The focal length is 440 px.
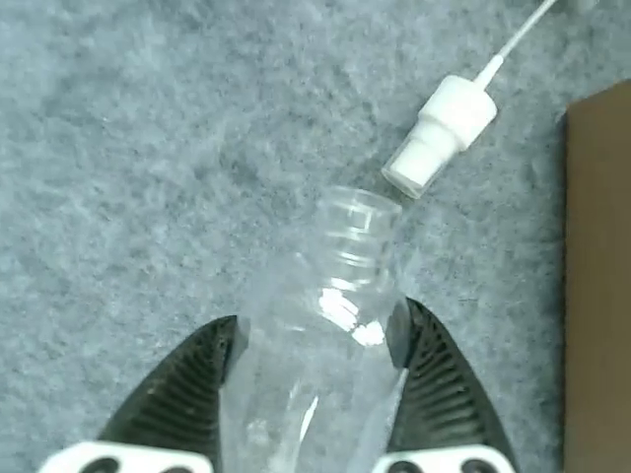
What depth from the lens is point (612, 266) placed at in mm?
153

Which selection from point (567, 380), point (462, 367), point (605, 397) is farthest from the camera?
point (567, 380)

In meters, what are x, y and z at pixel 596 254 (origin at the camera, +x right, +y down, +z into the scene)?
(0.097, 0.006, 0.161)

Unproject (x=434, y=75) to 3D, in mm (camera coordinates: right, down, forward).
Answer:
(42, -63, 174)

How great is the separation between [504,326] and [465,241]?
0.123ft

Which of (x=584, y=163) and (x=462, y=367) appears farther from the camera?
(x=584, y=163)

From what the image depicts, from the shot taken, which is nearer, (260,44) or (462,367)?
(462,367)

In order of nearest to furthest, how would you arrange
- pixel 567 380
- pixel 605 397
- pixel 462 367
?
pixel 462 367, pixel 605 397, pixel 567 380

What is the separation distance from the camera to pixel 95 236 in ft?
0.523

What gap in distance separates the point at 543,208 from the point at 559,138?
29 mm

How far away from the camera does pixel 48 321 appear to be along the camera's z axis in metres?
0.158

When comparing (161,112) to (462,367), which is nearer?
(462,367)

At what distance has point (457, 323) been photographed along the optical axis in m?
0.176

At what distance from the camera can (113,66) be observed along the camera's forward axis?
16.0cm

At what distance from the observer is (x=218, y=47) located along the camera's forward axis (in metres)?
0.164

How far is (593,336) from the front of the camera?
0.533ft

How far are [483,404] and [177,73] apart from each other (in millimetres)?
146

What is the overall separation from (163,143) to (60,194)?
40mm

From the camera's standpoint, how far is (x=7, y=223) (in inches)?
6.13

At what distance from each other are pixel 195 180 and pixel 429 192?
0.292 feet

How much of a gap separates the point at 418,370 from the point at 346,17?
0.437 feet

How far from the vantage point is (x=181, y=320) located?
16.3 centimetres

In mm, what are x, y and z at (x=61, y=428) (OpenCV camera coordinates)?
(-95, 69, 160)
